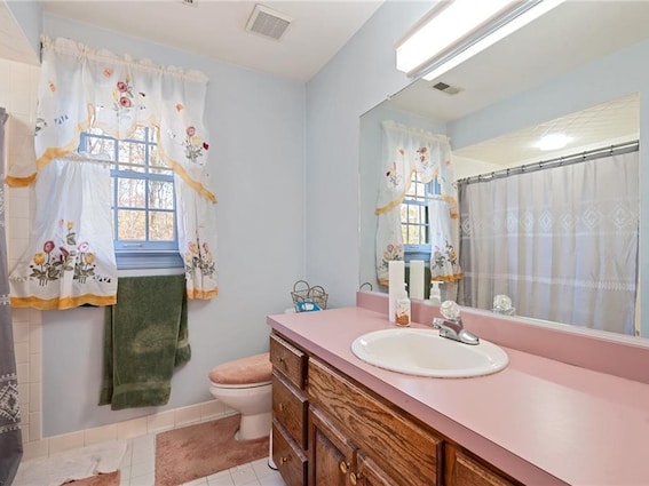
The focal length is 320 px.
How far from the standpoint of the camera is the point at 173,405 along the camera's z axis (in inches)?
81.2

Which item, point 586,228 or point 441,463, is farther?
point 586,228

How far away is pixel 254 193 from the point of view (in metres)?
2.33

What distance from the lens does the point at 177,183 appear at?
1.99 m

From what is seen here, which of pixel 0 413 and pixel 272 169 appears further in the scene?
pixel 272 169

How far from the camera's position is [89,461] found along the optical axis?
5.59 ft

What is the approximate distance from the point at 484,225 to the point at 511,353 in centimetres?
47

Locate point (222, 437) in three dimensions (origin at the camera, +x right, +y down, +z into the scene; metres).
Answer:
(-0.62, 1.19, 1.94)

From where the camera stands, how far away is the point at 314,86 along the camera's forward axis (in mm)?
2392

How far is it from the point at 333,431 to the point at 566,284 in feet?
2.76

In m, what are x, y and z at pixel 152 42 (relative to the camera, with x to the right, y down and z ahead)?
(-1.08, -1.26, 2.01)

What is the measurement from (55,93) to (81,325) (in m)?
1.29

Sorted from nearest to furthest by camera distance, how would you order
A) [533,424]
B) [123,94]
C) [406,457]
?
[533,424], [406,457], [123,94]

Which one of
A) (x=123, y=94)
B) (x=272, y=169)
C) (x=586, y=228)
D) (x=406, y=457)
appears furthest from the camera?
(x=272, y=169)

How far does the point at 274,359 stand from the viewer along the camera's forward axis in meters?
1.46

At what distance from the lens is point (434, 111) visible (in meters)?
1.39

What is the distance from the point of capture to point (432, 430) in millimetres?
667

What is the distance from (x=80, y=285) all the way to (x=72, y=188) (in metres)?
0.53

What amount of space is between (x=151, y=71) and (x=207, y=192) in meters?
0.79

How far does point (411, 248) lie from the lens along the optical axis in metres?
1.51

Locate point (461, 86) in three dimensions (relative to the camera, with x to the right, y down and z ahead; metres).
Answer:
(0.55, -0.63, 1.27)

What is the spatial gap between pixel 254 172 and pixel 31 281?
1.41m
